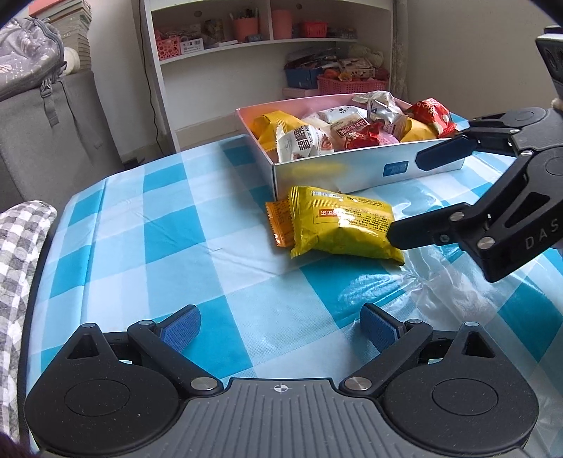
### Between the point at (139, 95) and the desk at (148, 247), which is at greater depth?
point at (139, 95)

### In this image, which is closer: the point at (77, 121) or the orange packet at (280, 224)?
orange packet at (280, 224)

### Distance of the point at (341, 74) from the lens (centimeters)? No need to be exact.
88

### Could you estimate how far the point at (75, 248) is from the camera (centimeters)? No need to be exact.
21

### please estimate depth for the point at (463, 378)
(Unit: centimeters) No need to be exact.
5

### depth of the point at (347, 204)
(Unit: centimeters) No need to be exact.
19

